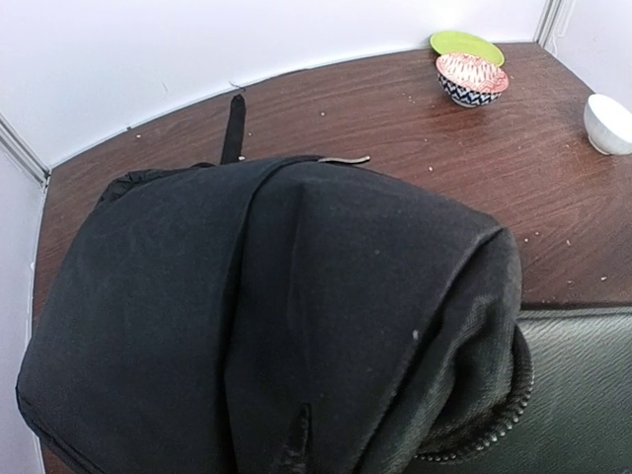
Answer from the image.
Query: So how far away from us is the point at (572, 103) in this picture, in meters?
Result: 0.484
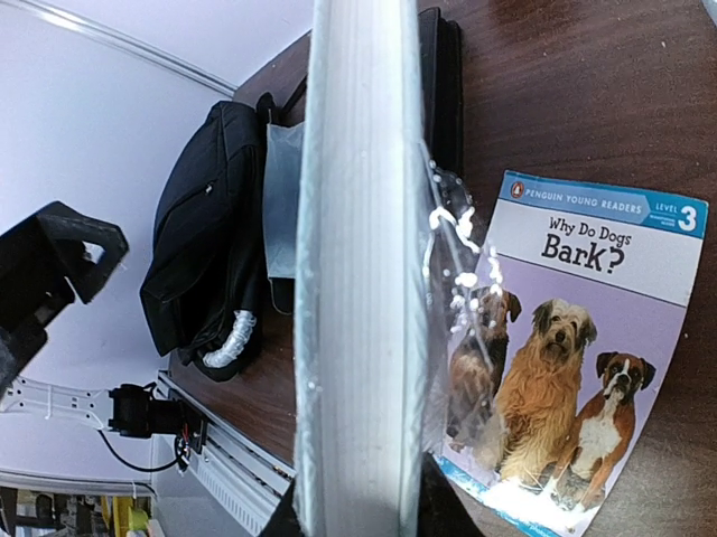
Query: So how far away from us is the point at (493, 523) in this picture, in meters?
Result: 0.214
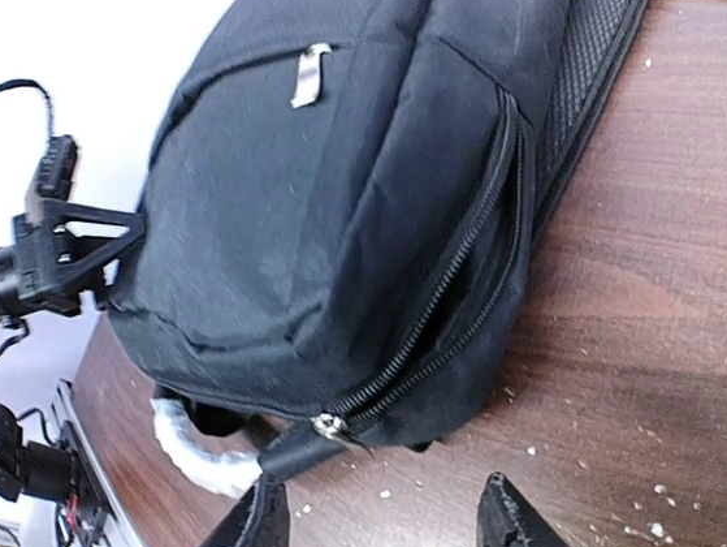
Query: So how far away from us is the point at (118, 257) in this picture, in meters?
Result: 0.276
